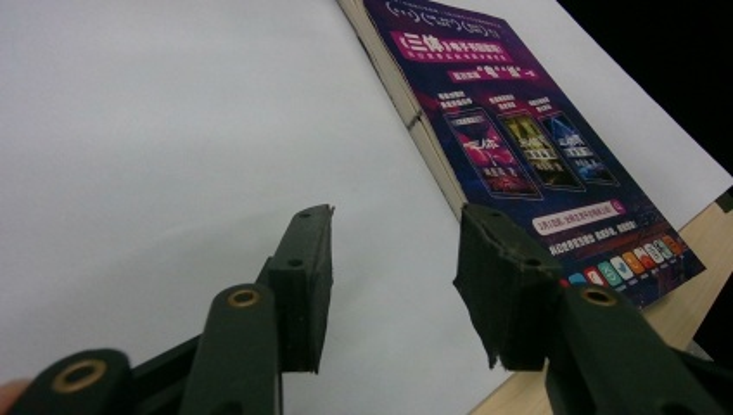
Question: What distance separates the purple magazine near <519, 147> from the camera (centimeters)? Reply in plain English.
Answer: Approximately 23.3 centimetres.

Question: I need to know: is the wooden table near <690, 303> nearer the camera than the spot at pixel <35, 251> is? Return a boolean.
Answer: False

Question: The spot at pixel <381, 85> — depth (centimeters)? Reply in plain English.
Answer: Somewhere near 22.4 centimetres.

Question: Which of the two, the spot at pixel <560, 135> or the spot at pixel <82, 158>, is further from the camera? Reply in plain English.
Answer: The spot at pixel <560, 135> is farther.

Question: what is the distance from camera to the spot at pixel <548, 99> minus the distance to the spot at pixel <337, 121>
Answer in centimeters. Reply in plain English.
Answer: Estimated 10.3 centimetres.

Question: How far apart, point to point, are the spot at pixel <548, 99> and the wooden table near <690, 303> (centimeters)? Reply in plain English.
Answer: 18.2 centimetres

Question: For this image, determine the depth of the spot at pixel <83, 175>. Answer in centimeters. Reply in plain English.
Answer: Roughly 12.3 centimetres from the viewpoint.

